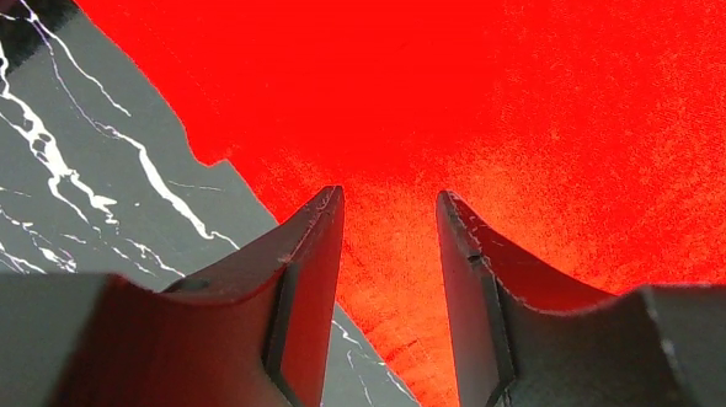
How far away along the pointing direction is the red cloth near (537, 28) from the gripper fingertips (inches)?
1.5 in.
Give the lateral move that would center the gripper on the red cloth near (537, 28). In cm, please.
4.5 cm to the right, approximately.
